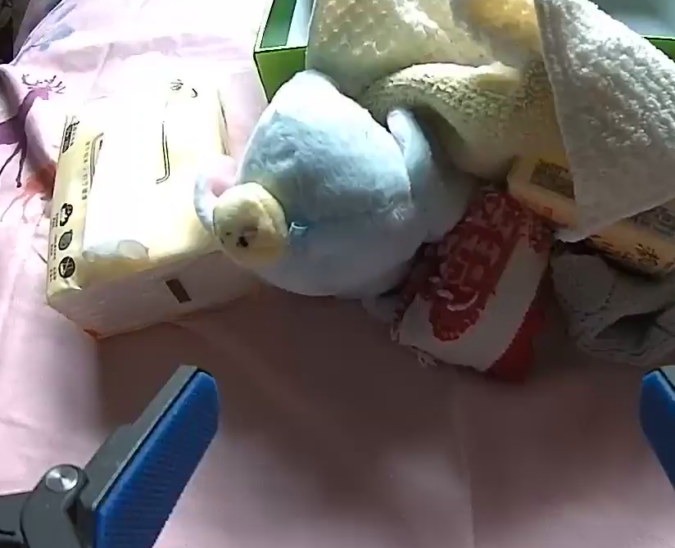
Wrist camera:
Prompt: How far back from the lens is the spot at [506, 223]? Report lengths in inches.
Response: 6.9 in

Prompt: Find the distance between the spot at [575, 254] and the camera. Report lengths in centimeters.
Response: 17.3 cm

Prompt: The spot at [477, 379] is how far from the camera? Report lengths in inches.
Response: 7.4 in

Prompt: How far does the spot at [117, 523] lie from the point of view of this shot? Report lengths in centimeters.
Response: 7.4 cm

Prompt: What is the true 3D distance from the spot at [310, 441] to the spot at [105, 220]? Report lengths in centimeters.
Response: 11.6 cm

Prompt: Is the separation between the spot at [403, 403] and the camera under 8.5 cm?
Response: no

